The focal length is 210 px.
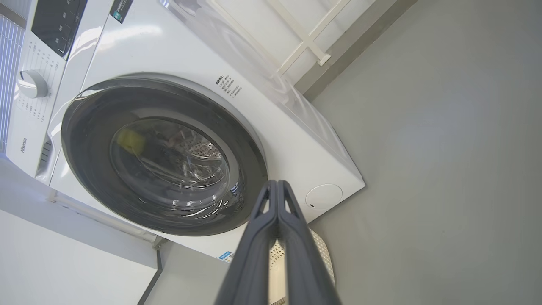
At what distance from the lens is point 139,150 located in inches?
20.02

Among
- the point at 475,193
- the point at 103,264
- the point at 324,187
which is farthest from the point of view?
the point at 103,264

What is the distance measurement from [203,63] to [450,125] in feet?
1.780

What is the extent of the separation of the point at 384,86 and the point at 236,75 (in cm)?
57.4

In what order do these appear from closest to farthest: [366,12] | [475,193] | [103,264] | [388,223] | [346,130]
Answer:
[475,193], [388,223], [346,130], [366,12], [103,264]

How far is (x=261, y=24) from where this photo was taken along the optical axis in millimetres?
942

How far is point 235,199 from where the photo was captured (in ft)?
1.704

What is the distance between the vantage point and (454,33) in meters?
0.590

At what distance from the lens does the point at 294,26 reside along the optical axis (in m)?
0.922

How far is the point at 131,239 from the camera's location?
1466mm

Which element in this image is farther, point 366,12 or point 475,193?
point 366,12

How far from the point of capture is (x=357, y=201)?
21.60 inches

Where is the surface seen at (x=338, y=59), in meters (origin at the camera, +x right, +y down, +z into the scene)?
(0.307, -0.414, 0.935)

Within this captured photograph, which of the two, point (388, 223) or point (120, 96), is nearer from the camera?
point (120, 96)

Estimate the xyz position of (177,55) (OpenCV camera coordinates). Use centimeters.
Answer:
(-16.6, -17.1, 36.9)

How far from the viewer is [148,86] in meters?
0.365

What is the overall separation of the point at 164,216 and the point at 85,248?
41.99 inches

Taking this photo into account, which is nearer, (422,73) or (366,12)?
(422,73)

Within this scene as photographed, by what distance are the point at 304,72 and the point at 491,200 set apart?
2.980 ft

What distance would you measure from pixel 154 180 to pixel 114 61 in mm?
332

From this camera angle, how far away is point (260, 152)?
430 mm

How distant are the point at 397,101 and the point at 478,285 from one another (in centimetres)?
50.0

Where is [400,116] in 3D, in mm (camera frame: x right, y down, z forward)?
(371, -98, 589)
